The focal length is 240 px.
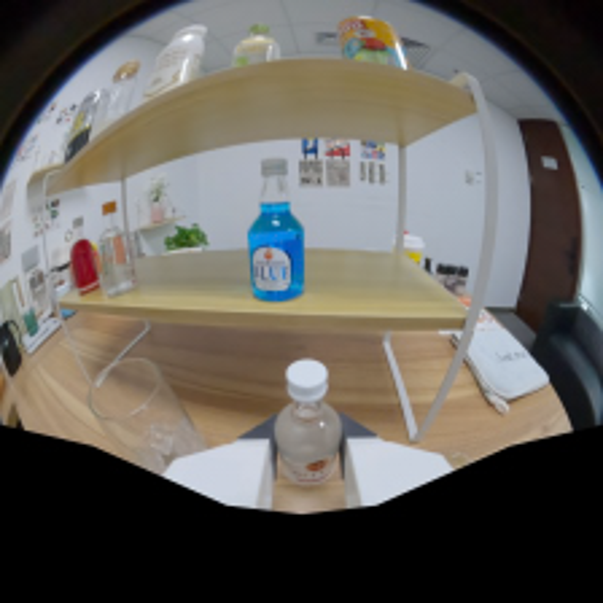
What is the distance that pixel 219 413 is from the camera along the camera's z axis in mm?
253

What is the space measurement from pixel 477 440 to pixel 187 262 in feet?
1.436

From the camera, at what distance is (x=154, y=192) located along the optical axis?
1133 millimetres

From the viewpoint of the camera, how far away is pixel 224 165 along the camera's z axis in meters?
1.703

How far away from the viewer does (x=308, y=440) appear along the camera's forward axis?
95mm

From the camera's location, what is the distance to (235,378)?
12.37 inches

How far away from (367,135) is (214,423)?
15.52 inches

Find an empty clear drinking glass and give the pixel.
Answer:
(135, 410)

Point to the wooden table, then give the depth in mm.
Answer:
(216,364), 338 mm

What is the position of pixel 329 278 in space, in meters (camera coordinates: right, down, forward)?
(0.025, -0.022, 0.209)

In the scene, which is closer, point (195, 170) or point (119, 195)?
point (119, 195)

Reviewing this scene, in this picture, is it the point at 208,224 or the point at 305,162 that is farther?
the point at 208,224

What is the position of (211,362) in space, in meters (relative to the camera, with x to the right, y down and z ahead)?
(-0.142, 0.093, 0.344)

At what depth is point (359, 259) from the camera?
27.0cm

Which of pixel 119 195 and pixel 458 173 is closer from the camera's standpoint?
pixel 119 195

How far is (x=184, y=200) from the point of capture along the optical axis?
5.350 ft

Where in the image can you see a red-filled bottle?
(84,265)

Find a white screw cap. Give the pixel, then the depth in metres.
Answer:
(308, 380), 0.088 metres

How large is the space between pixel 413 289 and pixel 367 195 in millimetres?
1813

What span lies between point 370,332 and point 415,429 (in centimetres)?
22.0

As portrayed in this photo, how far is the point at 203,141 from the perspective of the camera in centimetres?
21.8
